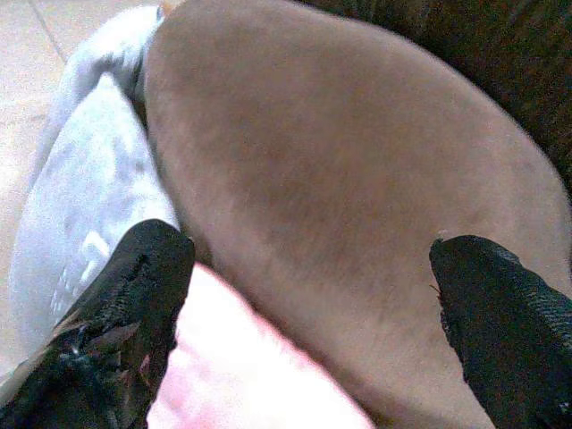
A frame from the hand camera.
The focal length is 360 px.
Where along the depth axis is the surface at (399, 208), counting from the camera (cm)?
33.3 cm
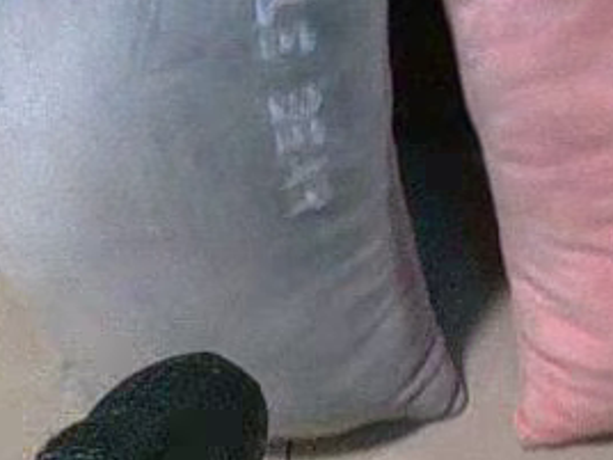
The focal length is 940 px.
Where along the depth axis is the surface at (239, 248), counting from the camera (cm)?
43.7 cm
